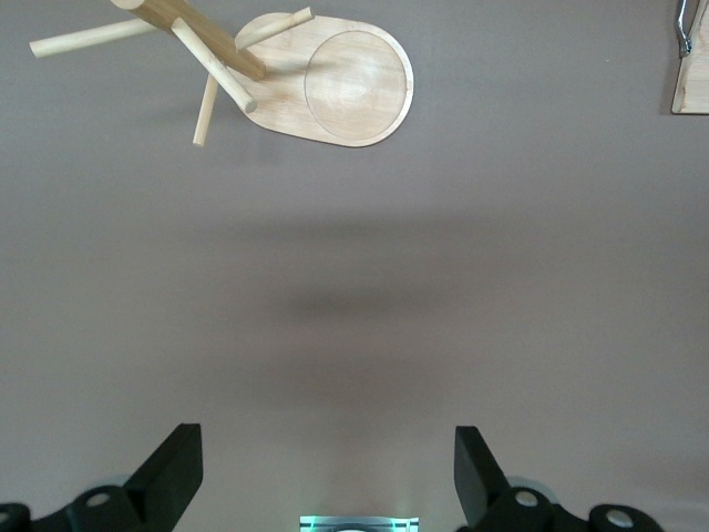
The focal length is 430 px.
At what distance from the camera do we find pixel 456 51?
489 millimetres

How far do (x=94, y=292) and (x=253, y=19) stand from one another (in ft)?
1.336

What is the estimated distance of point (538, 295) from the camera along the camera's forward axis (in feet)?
1.897

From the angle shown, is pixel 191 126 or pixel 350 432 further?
pixel 350 432

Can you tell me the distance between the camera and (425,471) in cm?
66.9

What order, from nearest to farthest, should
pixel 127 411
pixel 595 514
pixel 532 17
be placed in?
pixel 595 514, pixel 532 17, pixel 127 411

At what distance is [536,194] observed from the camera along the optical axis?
538 mm

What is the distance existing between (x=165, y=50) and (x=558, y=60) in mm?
454

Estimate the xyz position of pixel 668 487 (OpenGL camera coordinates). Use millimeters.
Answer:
(491, -342, -674)

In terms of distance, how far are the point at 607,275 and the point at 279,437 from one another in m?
0.522

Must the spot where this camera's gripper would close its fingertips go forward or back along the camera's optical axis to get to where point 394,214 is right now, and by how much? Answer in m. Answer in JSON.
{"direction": "forward", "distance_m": 0.383}

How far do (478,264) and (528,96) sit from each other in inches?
8.30

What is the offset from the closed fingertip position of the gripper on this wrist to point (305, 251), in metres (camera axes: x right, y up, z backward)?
(-0.059, 0.088, -0.398)

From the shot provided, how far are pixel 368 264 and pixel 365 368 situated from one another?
155 mm

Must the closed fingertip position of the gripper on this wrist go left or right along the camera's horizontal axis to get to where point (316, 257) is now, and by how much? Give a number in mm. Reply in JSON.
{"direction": "left", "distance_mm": 44}

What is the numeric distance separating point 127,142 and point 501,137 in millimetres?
455

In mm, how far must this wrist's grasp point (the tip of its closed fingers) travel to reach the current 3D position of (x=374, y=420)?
505

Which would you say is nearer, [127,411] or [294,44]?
[294,44]

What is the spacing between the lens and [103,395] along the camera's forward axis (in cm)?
63.1

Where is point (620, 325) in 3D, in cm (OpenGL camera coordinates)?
(36.5, -7.5, -59.1)

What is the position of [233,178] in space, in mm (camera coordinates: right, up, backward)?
(-156, 115, -535)

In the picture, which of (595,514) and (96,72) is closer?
(595,514)

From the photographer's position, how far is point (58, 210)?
54.7 cm

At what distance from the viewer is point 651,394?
623 millimetres

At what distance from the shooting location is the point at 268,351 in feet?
1.992

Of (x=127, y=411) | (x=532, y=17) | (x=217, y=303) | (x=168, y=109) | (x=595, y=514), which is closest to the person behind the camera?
(x=595, y=514)

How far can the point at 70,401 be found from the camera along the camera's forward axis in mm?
634
